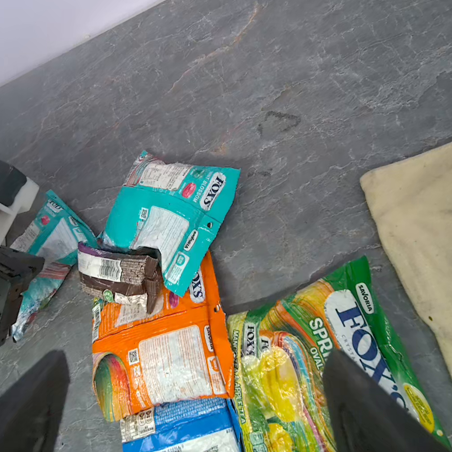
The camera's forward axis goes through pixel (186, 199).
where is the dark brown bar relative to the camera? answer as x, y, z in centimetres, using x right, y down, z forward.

(-7.8, 7.7, 31.3)

